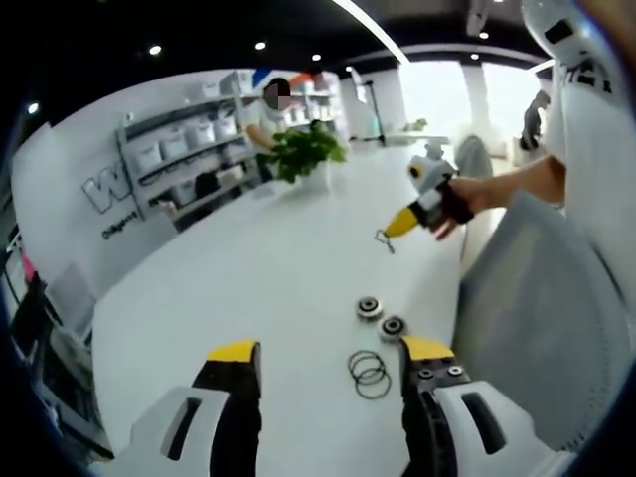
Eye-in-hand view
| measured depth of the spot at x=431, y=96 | 3.549 m. |
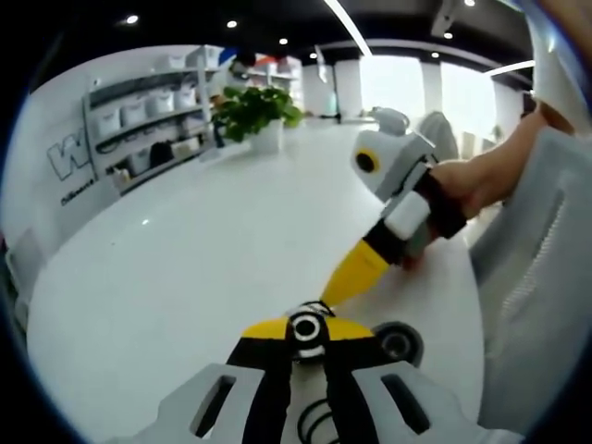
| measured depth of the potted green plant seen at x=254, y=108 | 0.608 m. |
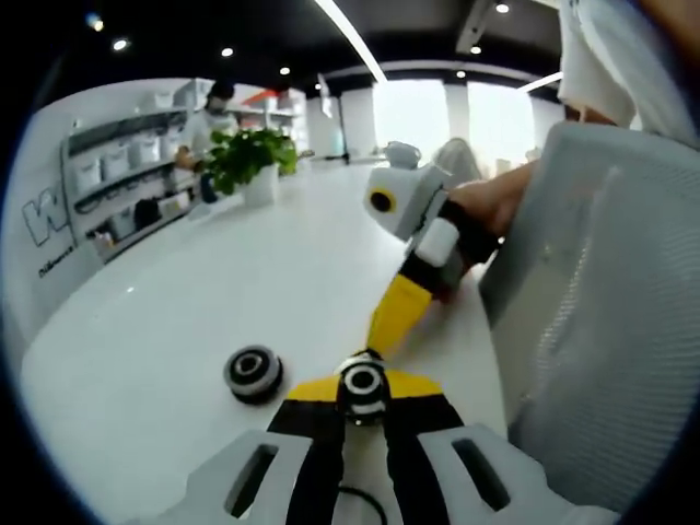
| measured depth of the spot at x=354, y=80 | 3.997 m. |
